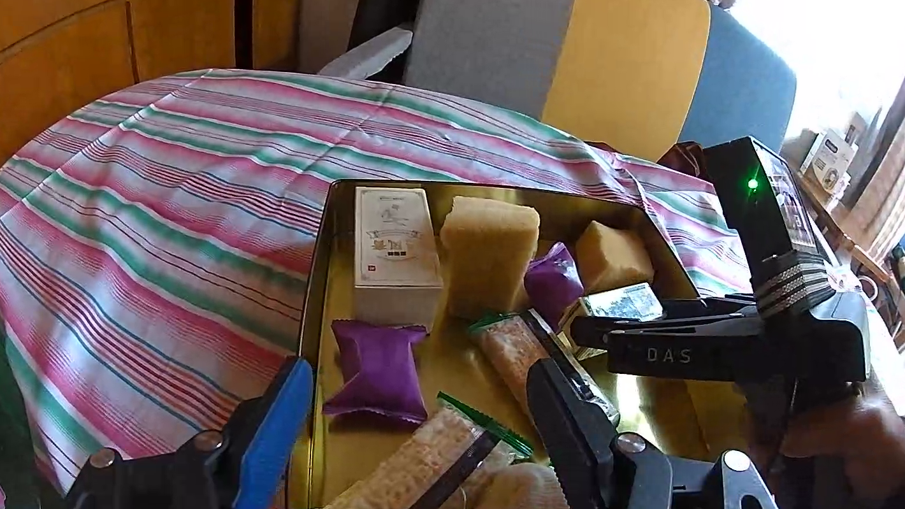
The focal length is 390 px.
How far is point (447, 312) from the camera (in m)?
0.274
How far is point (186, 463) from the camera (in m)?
0.064
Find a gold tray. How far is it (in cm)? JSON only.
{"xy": [330, 457], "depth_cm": 19.1}
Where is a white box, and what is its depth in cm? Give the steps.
Location: (397, 273)
Endpoints: (354, 257), (439, 259)
Apparent size = sqrt((439 - 354)^2 + (259 - 257)^2) = 85 px
Physical size: about 5.1 cm
Depth = focal length * physical size / apparent size = 390 * 5.1 / 85 = 23.4 cm
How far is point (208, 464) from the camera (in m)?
0.065
